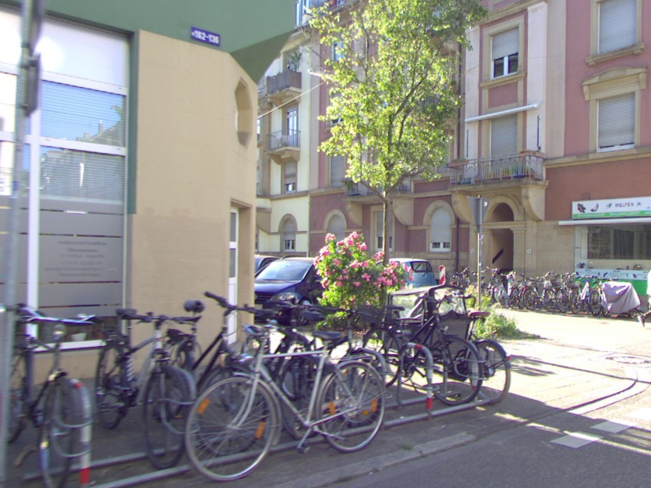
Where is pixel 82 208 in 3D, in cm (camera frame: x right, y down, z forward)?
(-279, -39, 700)

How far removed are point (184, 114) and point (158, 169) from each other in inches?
30.0

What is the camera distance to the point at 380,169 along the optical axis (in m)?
11.8

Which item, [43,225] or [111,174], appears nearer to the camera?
[43,225]

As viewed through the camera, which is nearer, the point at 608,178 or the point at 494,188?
the point at 608,178

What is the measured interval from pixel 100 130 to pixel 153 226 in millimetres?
1236

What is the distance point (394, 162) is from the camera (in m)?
11.9

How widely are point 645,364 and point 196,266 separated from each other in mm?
6492

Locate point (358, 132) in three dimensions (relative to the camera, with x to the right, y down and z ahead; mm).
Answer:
(653, -2093, 11621)

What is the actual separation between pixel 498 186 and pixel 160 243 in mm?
18308

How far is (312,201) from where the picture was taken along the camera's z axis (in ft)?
111

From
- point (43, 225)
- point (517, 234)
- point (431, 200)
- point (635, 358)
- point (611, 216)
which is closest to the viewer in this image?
point (43, 225)

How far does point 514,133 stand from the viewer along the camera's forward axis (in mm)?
22998

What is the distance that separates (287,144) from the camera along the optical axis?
34162mm

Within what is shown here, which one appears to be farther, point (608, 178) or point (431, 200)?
point (431, 200)

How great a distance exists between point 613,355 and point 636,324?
5.36 metres

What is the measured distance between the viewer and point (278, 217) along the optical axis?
120 feet

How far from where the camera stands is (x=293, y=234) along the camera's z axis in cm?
3552

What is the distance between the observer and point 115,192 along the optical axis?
23.8 ft

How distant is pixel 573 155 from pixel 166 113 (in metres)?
17.3

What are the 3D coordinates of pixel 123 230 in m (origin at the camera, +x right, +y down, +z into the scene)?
(-2.41, -0.15, 7.26)

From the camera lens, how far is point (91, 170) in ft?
23.3

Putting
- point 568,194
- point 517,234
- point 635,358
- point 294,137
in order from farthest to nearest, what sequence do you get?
point 294,137 > point 517,234 > point 568,194 > point 635,358
